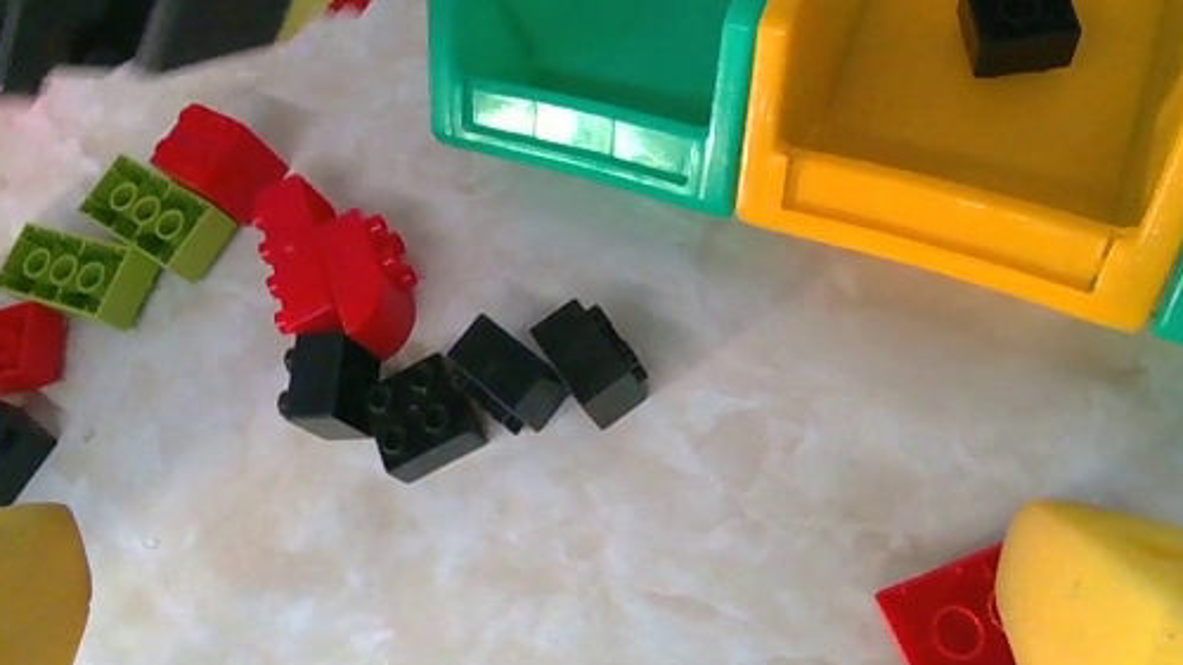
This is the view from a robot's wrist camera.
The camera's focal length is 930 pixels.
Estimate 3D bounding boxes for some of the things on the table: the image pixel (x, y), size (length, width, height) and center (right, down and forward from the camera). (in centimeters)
green toy brick: [147, 209]; [7.1, 3.2, 2.3]; [-18.4, -4.7, 38.9] cm

